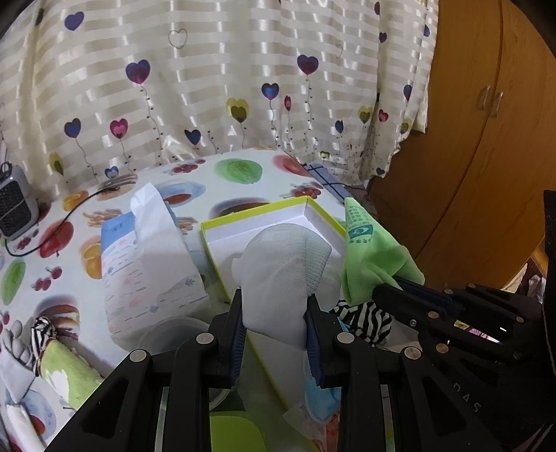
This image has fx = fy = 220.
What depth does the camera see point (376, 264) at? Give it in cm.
Approximately 13.9cm
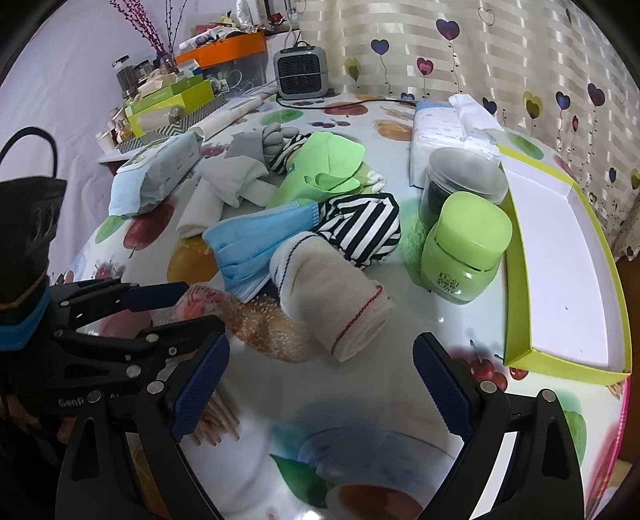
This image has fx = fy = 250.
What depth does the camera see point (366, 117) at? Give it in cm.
Approximately 36.1cm
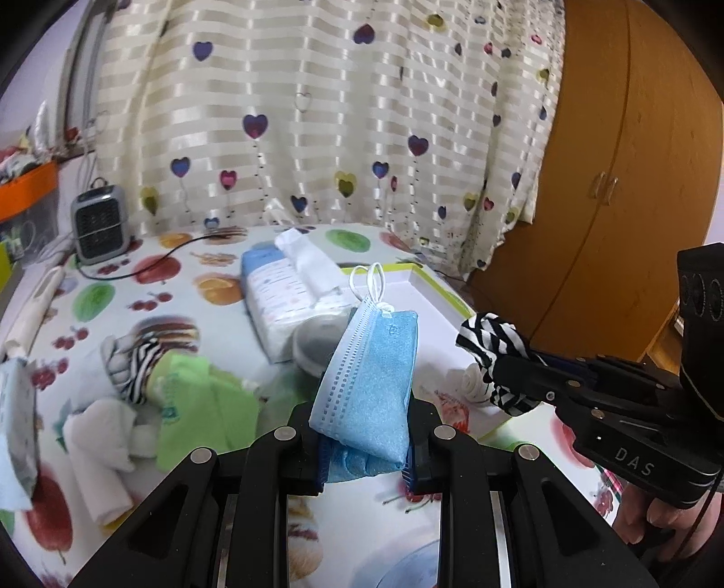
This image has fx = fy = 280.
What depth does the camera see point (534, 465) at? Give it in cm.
Approximately 5.6cm
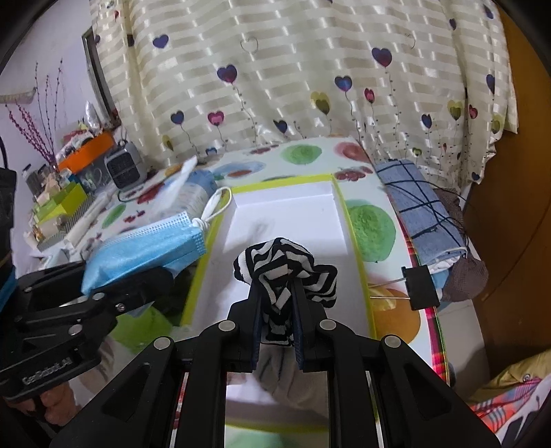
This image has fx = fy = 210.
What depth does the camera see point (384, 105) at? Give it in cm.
Approximately 49.2cm
